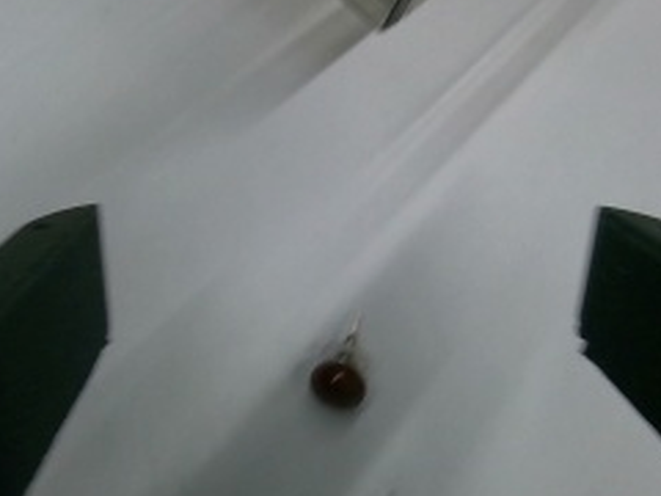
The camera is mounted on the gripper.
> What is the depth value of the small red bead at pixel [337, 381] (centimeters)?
12.5
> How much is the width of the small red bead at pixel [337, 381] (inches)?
0.4
